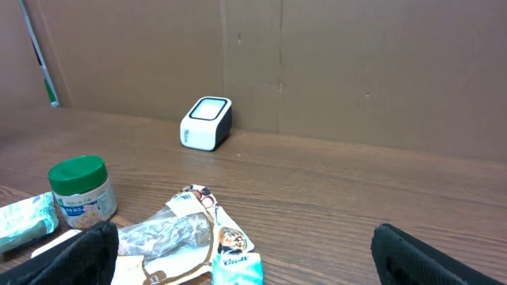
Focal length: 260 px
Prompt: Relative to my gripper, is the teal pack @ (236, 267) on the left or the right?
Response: Left.

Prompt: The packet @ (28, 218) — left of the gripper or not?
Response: Yes.

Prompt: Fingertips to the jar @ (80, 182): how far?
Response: 32.0 cm.

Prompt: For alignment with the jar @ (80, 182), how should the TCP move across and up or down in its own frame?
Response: Left by 22.1 cm / down by 11.3 cm.

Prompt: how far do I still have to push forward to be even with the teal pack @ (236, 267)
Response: 11.6 cm.

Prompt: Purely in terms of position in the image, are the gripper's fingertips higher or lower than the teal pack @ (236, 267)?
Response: Higher.

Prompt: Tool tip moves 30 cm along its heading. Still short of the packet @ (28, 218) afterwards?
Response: No.

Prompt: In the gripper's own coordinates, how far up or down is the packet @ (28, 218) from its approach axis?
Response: Down by 15.9 cm.

